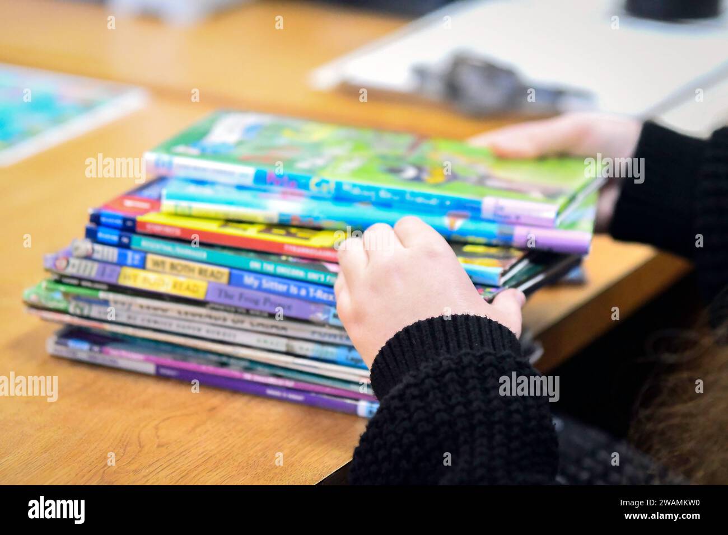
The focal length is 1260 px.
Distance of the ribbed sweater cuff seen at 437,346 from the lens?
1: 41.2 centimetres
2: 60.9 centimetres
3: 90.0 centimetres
2: 60.9 centimetres
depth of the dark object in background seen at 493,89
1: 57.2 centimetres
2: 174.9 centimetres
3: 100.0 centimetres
3: 100.0 centimetres
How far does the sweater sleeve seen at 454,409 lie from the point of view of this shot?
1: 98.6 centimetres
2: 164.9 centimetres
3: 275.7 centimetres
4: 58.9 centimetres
4: 58.9 centimetres
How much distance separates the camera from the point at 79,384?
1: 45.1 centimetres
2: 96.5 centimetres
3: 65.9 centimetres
3: 65.9 centimetres
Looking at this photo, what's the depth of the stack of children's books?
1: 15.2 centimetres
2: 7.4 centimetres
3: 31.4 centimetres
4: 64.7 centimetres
4: 64.7 centimetres
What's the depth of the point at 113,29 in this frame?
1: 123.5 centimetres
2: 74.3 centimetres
1: 123.5 centimetres
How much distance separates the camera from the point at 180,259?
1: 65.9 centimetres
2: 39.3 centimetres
1: 65.9 centimetres
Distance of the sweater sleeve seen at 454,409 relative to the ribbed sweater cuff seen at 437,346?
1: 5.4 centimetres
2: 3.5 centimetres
2: 3.5 centimetres
